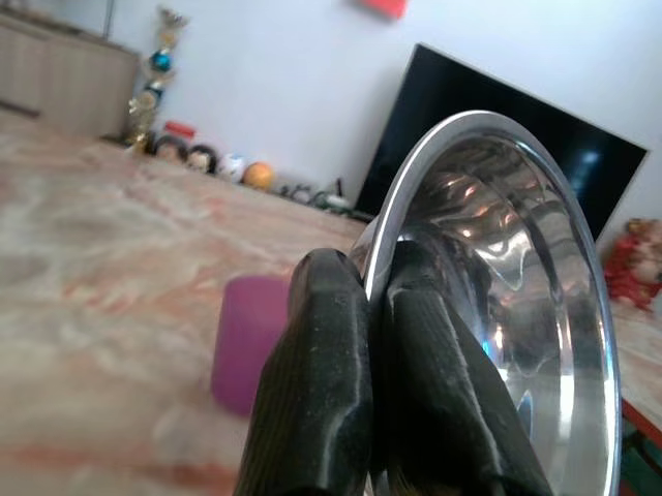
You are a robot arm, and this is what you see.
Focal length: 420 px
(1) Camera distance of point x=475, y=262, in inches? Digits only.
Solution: 7.1
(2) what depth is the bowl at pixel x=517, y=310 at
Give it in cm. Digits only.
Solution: 18.6
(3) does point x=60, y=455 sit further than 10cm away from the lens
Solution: Yep
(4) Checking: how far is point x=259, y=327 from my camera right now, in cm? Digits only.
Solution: 26.1
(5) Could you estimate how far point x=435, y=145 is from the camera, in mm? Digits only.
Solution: 104
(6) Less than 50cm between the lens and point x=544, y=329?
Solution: Yep
